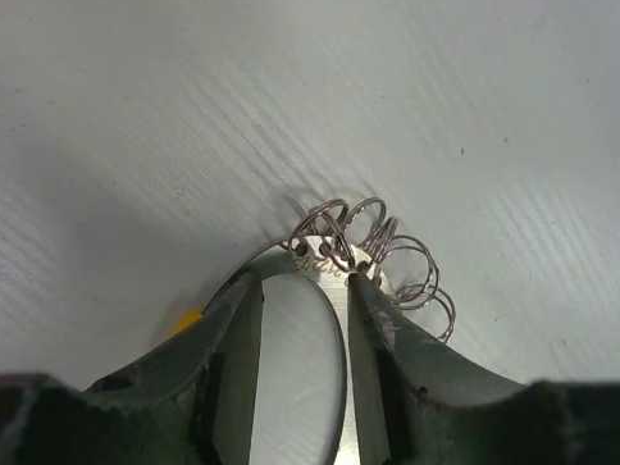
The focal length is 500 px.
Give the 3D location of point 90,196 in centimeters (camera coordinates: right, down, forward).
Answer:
(-5.9, -1.0, 13.4)

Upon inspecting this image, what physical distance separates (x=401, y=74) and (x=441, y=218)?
0.053 m

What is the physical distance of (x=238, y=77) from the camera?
0.467ft

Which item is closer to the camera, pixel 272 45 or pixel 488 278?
pixel 272 45

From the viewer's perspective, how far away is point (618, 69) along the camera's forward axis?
20.0 centimetres

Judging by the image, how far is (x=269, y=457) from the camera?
174mm

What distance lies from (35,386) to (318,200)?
0.426 feet

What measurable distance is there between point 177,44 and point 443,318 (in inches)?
5.26

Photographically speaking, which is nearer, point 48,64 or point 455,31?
point 48,64

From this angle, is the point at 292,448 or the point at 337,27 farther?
the point at 292,448

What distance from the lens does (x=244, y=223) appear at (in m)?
0.152

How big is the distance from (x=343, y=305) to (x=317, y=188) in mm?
42

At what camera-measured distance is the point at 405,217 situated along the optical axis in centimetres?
17.5

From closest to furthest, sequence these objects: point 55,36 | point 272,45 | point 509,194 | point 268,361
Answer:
point 55,36, point 272,45, point 268,361, point 509,194

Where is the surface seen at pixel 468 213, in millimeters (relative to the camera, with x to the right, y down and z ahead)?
(59, -7, 185)

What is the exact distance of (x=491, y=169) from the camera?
18.5cm

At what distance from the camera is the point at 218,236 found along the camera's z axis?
0.492ft

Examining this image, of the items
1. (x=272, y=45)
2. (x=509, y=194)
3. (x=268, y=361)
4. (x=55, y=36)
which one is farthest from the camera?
(x=509, y=194)

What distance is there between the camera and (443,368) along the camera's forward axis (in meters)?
0.080

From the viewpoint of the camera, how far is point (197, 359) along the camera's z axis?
8.5 cm

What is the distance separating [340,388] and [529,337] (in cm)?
9.0

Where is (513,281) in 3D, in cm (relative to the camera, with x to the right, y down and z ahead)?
(8.2, 2.0, 20.1)

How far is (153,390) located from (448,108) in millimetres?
140
